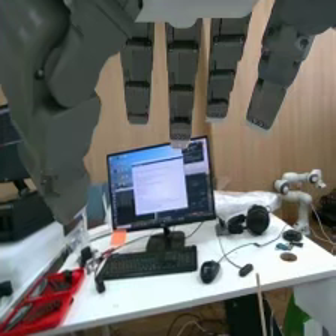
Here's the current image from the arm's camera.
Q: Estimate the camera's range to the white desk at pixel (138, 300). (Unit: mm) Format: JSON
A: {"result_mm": 738}
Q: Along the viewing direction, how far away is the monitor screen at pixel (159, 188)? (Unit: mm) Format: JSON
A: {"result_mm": 1070}
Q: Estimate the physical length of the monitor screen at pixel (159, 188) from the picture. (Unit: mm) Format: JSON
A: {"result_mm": 526}
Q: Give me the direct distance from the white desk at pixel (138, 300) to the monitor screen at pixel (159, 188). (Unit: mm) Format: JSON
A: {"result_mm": 439}
